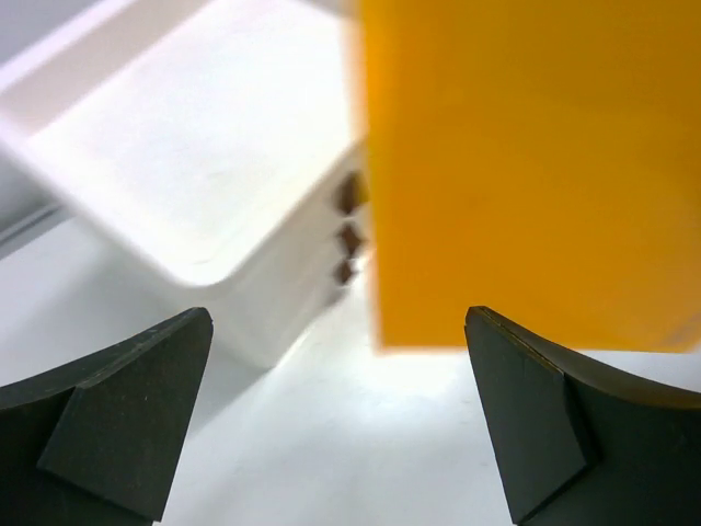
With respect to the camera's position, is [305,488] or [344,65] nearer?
[344,65]

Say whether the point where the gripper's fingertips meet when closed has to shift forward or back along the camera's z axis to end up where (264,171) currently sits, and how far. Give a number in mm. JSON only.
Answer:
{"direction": "forward", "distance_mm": 126}

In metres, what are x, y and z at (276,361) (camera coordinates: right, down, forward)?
(-0.081, 0.097, 0.449)

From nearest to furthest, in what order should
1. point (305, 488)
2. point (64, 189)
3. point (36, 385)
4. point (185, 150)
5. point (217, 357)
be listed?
point (36, 385), point (64, 189), point (185, 150), point (305, 488), point (217, 357)

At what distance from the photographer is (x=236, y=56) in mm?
317

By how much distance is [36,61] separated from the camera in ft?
0.871

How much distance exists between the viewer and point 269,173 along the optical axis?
274 millimetres

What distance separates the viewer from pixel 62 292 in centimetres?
48.3

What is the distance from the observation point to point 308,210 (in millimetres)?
277

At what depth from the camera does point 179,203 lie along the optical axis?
262mm

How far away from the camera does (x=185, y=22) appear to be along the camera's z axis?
331 millimetres

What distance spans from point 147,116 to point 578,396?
1.008ft

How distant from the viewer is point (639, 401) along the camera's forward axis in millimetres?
63

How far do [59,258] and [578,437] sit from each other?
577mm

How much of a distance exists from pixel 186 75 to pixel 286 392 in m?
0.310

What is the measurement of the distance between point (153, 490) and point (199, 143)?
9.01 inches

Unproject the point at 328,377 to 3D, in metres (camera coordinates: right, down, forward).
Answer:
(-0.027, 0.116, 0.458)

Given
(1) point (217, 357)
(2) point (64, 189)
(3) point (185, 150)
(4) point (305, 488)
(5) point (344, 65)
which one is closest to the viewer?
(2) point (64, 189)

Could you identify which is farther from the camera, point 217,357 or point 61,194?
point 217,357

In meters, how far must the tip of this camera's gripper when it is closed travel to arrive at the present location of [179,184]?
0.172

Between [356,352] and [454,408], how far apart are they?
0.119 metres

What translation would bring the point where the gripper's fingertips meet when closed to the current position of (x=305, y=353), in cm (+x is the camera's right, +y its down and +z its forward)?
(-4.7, 7.6, 31.8)

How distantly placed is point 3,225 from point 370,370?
48.2cm

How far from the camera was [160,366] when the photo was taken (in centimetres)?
11.2

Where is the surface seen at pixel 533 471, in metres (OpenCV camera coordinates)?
(0.041, 0.046, 0.096)

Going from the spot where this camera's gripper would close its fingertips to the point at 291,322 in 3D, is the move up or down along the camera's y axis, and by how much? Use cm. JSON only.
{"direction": "down", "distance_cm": 3.5}

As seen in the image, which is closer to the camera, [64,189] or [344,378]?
[64,189]
